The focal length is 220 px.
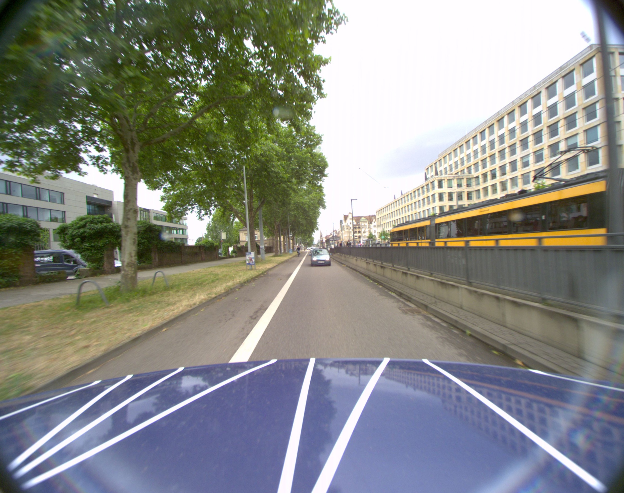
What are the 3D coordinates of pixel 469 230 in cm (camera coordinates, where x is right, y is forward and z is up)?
(1102, 1543, 130)

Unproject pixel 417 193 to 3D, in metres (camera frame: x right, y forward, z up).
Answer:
(34.73, 73.03, 18.54)

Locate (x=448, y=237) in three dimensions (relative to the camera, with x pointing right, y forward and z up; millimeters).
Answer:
(10967, 17817, 916)

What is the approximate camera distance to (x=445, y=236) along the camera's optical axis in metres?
18.1

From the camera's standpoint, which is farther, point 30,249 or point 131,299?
point 30,249

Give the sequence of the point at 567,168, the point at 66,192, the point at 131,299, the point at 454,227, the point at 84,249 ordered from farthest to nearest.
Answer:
the point at 66,192
the point at 567,168
the point at 454,227
the point at 84,249
the point at 131,299

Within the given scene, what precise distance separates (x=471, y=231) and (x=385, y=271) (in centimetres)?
1052

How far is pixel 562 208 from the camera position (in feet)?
33.3

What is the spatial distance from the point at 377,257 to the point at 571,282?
26.3 ft

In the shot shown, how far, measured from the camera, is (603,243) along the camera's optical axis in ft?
27.1

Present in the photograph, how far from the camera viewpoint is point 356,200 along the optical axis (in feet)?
56.7

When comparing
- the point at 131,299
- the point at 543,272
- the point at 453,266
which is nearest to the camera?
the point at 543,272

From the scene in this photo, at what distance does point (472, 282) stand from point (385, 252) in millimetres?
5100

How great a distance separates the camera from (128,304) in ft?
21.2

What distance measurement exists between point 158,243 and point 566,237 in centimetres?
2861

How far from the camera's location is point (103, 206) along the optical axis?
56686 mm

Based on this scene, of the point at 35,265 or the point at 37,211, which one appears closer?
the point at 35,265

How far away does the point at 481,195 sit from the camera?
59.7m

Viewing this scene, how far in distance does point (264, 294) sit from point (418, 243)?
19495mm

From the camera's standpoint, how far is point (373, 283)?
9.26 m

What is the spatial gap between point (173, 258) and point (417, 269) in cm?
2505

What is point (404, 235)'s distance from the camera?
2626cm

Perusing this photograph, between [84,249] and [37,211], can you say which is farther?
[37,211]
